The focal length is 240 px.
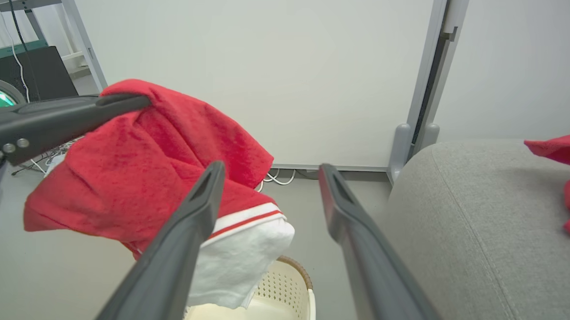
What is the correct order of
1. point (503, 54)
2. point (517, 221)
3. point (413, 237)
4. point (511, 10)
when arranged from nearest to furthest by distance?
point (517, 221) < point (413, 237) < point (511, 10) < point (503, 54)

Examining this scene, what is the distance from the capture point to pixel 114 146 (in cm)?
12.9

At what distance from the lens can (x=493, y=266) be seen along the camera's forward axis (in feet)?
0.810

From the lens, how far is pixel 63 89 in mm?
1667

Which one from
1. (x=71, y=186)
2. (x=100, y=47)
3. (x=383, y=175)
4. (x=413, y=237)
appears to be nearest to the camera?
(x=71, y=186)

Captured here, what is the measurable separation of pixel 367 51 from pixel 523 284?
563 millimetres

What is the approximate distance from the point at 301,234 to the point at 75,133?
0.641m

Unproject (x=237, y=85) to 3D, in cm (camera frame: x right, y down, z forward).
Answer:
(-14.4, -22.6, 71.1)

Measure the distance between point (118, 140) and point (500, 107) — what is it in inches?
34.28

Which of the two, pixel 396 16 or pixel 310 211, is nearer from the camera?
pixel 396 16

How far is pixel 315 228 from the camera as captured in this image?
71.2cm

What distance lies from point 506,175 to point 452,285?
0.179 meters

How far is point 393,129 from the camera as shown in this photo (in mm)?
734

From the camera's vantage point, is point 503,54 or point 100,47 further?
point 100,47

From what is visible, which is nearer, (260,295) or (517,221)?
(517,221)

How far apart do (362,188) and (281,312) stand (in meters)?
0.493

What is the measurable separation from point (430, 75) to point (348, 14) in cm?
27.6

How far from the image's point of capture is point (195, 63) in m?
0.687

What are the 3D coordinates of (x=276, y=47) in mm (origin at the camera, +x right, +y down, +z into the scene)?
(-23, -303, 638)

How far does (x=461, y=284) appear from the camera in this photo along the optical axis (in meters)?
0.262

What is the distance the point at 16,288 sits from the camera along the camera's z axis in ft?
1.895

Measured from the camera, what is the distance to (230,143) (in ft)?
0.683

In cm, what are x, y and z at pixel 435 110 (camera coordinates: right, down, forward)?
(42.6, -14.0, 68.7)
